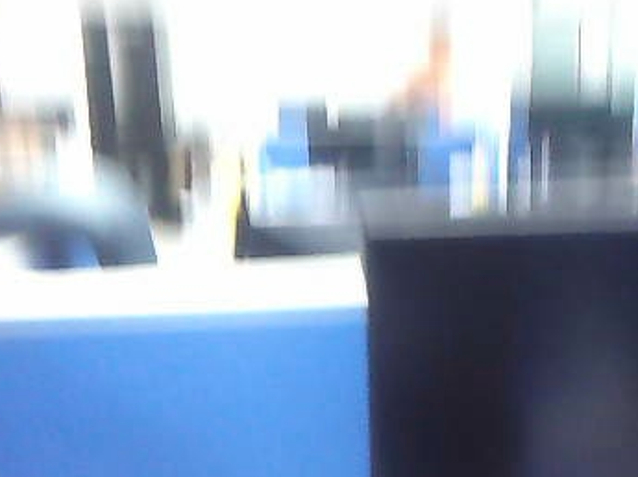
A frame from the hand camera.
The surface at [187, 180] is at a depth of 3.67 m.
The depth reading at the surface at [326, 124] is 3.28 m.
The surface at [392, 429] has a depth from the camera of 0.73 m.
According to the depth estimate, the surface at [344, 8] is 3.49 m from the camera.
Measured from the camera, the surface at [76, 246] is 1.19 m away.
